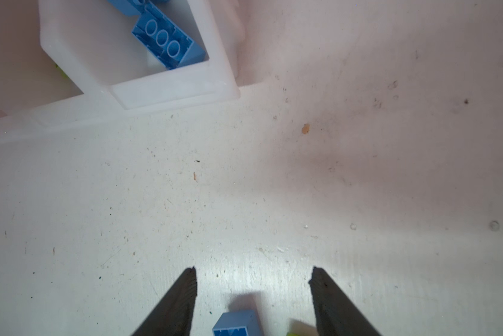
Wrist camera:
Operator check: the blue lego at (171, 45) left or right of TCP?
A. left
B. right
A. left
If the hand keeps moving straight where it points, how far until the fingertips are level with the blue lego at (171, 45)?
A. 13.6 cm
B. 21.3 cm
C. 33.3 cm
A. 13.6 cm
